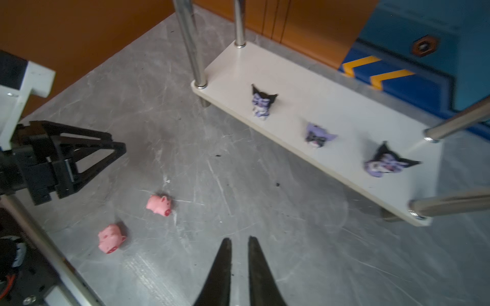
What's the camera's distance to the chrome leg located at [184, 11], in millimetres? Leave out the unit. 260
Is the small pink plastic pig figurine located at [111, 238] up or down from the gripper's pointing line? down
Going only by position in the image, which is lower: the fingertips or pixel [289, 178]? the fingertips
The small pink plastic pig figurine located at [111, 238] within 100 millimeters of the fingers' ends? no
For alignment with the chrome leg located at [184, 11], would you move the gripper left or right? left
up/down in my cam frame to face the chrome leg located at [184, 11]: up
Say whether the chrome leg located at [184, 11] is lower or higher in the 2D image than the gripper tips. higher
